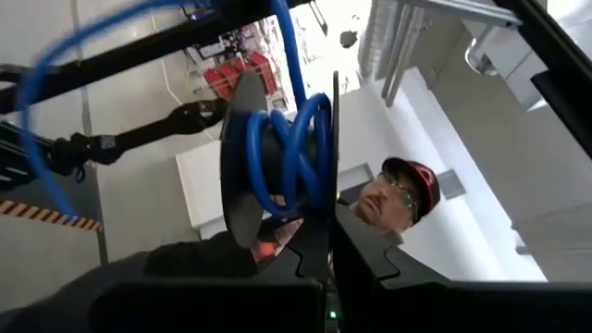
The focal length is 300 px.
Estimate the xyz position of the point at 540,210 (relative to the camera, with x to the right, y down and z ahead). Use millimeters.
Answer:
(2265, 387, 2762)

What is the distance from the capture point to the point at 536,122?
2452mm

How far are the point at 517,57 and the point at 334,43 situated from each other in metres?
3.119

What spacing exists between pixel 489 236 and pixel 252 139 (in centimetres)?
381.7

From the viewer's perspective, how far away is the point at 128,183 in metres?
2.649

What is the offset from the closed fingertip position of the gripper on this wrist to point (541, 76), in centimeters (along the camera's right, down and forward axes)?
(37.5, -16.5, 35.8)

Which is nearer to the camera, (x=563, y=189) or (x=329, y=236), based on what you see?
(x=329, y=236)

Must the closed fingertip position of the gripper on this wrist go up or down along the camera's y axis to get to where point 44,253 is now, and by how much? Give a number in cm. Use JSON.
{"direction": "down", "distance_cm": 44.1}

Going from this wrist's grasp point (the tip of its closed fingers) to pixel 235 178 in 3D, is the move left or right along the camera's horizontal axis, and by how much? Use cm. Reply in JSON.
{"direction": "left", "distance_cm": 3.4}

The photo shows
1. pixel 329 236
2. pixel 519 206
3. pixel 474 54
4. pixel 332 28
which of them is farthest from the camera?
pixel 332 28

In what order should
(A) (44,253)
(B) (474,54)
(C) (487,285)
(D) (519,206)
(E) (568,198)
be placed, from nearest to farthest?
1. (C) (487,285)
2. (A) (44,253)
3. (B) (474,54)
4. (E) (568,198)
5. (D) (519,206)

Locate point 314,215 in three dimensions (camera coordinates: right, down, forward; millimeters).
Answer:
(5, 15, 95)

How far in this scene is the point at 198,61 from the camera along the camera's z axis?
573.3 centimetres

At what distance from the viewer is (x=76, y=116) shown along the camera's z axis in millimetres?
2227

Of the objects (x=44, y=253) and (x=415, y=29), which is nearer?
(x=44, y=253)

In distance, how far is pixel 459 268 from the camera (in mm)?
3167

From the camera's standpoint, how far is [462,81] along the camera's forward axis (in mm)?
3161

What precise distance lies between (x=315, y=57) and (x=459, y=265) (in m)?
3.335

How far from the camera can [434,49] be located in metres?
3.240

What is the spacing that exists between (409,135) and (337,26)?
2009 mm

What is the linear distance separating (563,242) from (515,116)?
3.954 ft

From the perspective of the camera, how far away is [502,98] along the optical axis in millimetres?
2713

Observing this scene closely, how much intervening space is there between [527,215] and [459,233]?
2.149 feet

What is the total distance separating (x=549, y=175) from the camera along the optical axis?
8.262ft

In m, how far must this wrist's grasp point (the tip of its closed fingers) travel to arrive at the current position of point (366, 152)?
3.610

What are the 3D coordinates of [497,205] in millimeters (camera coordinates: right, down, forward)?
(2210, 408, 3290)

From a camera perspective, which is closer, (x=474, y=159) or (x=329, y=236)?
(x=329, y=236)
